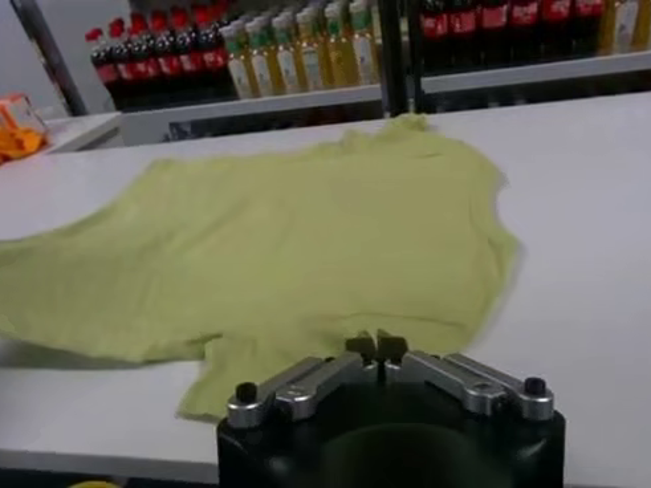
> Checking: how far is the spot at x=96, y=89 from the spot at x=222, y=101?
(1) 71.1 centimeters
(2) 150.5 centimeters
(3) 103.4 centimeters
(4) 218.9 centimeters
3
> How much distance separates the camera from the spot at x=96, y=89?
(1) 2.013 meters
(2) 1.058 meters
1
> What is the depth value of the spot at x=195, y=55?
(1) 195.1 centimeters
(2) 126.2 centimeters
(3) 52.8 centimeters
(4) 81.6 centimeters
2
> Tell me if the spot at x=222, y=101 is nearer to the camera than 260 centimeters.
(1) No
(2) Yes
2
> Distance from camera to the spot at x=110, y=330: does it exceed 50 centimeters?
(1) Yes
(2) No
2
